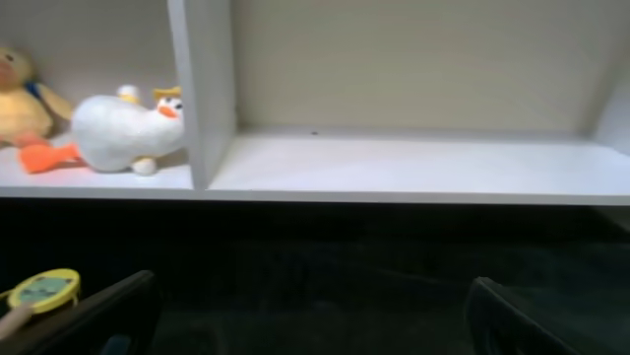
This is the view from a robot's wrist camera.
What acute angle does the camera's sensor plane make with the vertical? About 28°.
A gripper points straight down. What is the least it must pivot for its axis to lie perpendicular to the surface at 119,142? About 84°.
